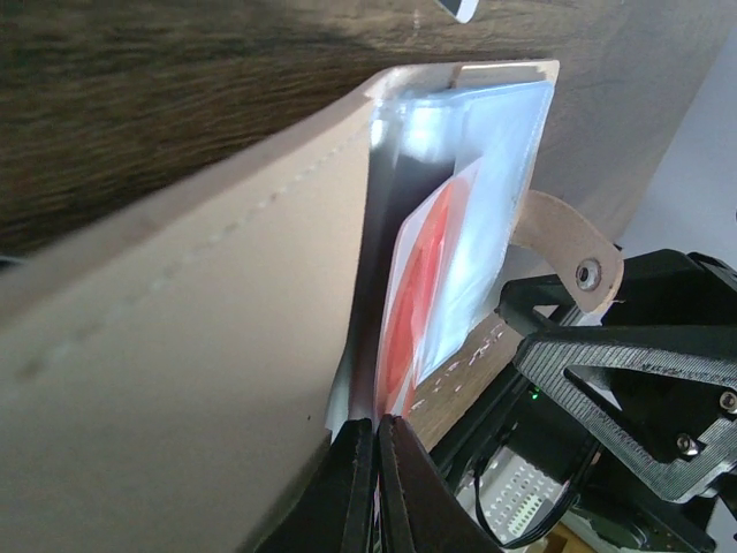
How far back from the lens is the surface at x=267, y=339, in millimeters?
70 millimeters
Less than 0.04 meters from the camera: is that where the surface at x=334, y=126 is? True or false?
false
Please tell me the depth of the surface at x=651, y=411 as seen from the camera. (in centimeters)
16.1 centimeters
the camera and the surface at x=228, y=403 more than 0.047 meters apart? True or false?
true
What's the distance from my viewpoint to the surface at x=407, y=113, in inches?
3.1 inches
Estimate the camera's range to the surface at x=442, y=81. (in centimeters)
8.7 centimeters
